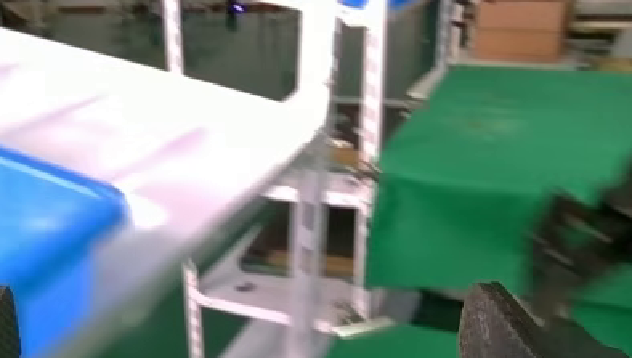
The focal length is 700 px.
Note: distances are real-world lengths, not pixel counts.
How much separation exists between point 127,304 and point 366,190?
3.942 feet

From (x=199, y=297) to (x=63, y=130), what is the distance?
1332 millimetres

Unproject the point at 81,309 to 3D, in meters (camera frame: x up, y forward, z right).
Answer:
(-0.063, 0.326, -0.115)

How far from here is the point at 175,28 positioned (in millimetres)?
1580

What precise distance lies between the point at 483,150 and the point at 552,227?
1.272 meters

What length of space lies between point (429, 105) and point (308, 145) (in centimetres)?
138.5

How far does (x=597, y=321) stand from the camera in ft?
4.735

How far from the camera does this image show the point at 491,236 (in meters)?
1.417

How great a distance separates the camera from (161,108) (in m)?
0.663

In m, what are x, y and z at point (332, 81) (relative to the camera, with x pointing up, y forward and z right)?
(0.086, 0.652, 0.011)

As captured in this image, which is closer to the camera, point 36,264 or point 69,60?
point 36,264

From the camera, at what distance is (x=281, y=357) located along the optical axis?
2227 mm

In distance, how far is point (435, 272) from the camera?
57.50 inches

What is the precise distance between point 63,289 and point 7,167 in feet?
0.259

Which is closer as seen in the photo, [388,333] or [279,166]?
[279,166]

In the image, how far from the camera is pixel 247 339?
7.578 ft

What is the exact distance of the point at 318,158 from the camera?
0.652m

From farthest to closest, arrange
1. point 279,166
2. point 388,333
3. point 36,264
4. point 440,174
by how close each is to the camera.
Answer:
point 440,174 > point 388,333 > point 279,166 > point 36,264

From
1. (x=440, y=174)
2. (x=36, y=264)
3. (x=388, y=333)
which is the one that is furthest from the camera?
(x=440, y=174)

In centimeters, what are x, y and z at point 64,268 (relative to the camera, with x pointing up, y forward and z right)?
(-3.7, 27.9, -10.5)

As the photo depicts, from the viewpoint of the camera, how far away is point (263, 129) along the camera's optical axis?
63.0 cm

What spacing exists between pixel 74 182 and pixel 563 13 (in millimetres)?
3105

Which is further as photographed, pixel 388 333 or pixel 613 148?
pixel 613 148
